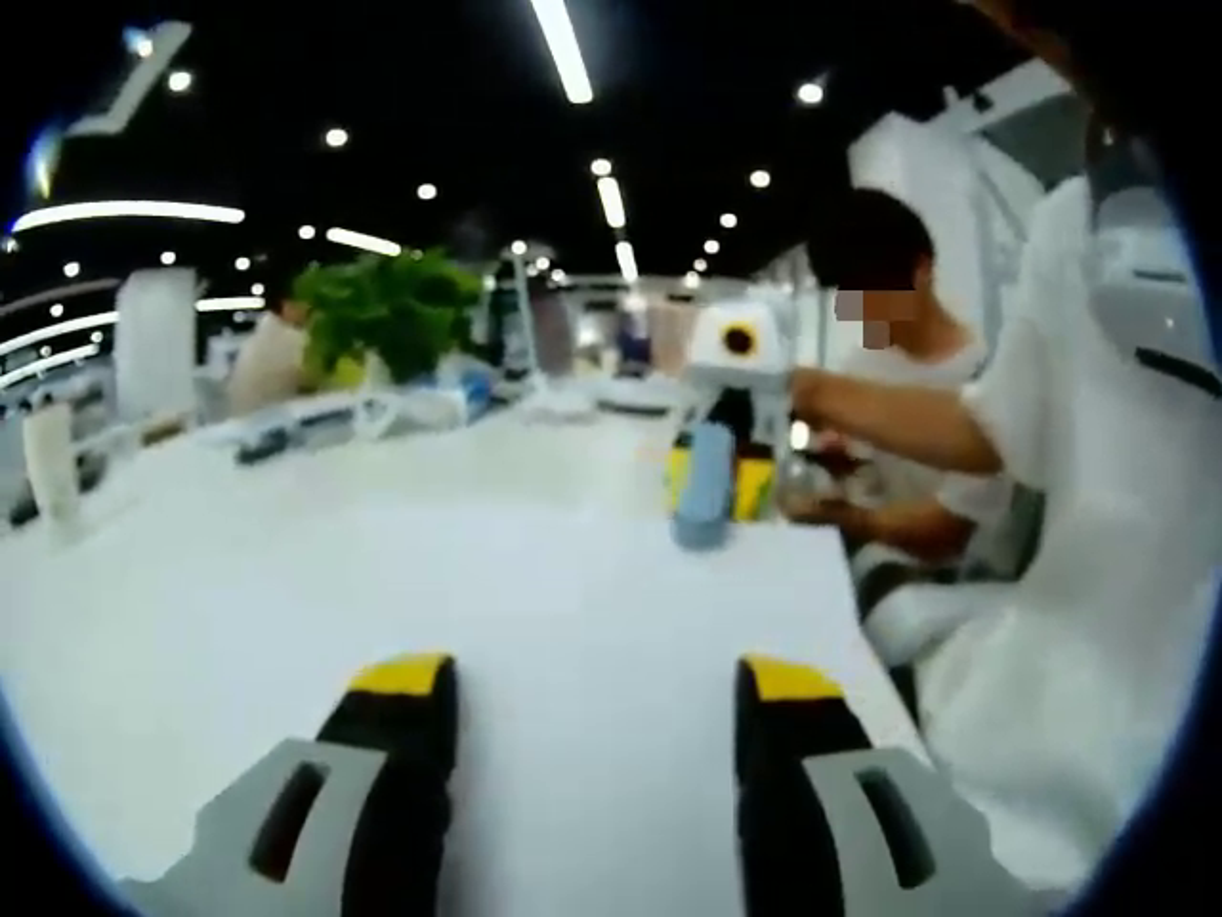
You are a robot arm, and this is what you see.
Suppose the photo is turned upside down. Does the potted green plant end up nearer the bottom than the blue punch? yes
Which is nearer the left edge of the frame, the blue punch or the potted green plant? the potted green plant
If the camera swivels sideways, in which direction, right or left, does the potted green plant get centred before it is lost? left
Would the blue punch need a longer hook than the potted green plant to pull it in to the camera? no
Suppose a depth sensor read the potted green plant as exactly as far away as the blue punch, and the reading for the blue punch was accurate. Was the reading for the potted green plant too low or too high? too low
